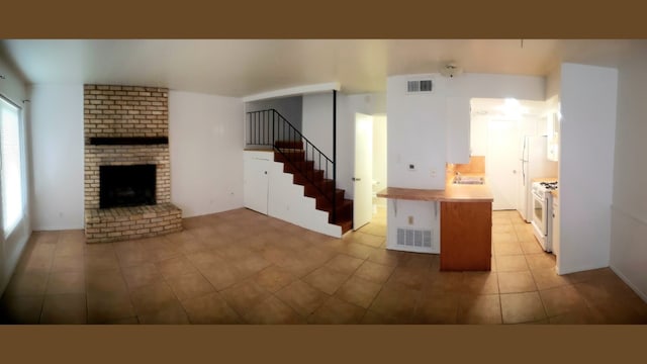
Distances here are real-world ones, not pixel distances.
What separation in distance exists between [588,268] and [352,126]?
4014mm

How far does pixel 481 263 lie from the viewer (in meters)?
3.72

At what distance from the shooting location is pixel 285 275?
141 inches

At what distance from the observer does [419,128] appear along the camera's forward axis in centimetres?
440

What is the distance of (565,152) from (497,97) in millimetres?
1176

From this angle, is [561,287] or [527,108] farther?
[527,108]

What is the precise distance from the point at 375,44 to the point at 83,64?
3.62 metres

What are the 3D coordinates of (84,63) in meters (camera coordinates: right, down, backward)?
(-2.95, -1.47, -3.96)

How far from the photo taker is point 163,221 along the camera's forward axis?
5.13 metres

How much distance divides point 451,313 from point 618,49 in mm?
2917

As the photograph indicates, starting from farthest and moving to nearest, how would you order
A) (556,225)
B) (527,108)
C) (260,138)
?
1. (260,138)
2. (527,108)
3. (556,225)

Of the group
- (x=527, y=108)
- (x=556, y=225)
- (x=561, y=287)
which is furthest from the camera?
(x=527, y=108)

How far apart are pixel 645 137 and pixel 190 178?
21.4 ft

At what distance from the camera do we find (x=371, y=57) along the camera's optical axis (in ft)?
11.7

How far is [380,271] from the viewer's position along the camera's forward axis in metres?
3.70

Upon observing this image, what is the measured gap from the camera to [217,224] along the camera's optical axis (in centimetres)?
572

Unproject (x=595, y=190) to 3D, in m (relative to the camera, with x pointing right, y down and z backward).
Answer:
(3.07, 0.10, -3.61)

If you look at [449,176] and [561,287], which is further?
[449,176]

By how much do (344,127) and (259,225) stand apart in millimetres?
2457

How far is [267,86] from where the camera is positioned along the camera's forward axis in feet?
18.1

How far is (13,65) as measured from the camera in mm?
3969

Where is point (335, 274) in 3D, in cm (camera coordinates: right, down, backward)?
(13, 104, -360)

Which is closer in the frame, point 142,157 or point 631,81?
point 631,81
